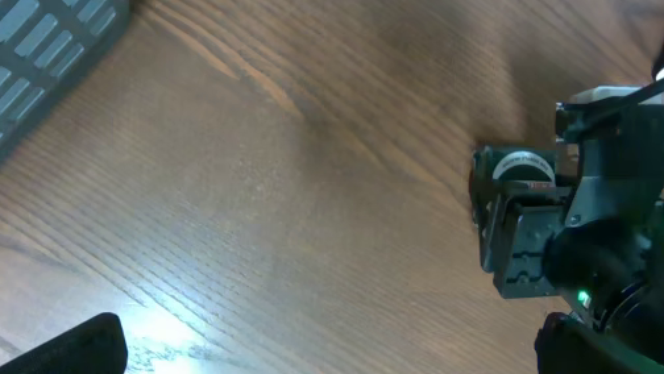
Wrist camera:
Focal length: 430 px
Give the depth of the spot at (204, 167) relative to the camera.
It's 32.6 centimeters away.
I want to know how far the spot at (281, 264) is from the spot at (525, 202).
It comes to 17.8 centimeters.
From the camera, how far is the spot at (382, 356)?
33.4 centimeters, roughly.
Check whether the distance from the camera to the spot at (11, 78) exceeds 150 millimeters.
yes
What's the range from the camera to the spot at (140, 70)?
Around 32.5 centimeters.
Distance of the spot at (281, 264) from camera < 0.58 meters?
yes
